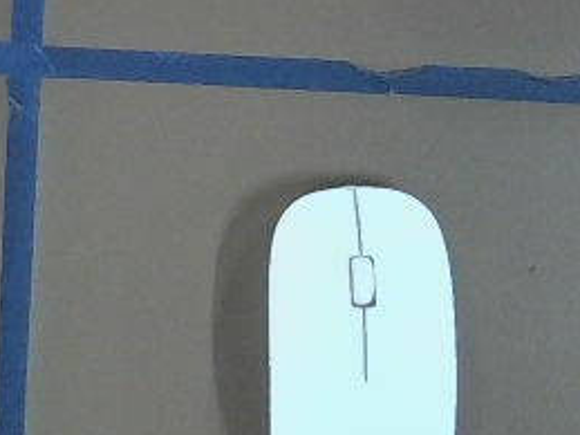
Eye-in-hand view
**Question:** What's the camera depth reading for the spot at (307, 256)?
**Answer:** 33 cm.

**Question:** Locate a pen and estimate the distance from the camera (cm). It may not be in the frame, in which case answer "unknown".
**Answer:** unknown

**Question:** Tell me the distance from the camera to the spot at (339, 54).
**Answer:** 33 cm.

